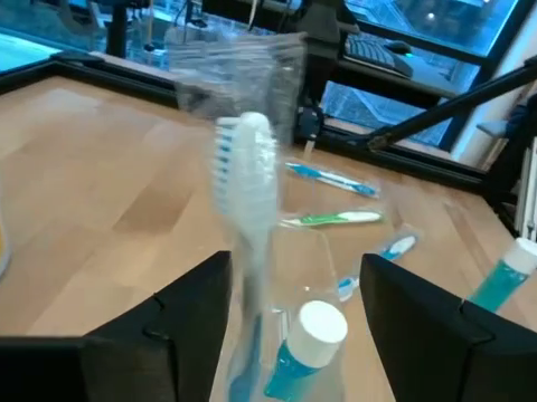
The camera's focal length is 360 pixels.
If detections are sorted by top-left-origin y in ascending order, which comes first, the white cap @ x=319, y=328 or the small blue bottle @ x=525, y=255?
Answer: the small blue bottle
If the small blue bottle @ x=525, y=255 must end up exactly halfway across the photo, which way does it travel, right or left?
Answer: left
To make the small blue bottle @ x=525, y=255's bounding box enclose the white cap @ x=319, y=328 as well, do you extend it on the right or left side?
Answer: left
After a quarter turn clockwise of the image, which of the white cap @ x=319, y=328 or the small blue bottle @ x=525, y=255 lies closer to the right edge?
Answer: the small blue bottle
